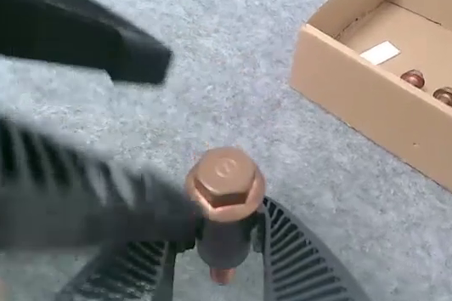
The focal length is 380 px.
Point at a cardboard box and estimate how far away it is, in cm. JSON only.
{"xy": [441, 9], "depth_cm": 40.1}
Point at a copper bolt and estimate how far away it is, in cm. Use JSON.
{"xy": [418, 77], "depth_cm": 34.0}
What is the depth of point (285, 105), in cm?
33.7
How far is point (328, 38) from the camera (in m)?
0.290
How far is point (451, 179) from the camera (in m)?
0.289
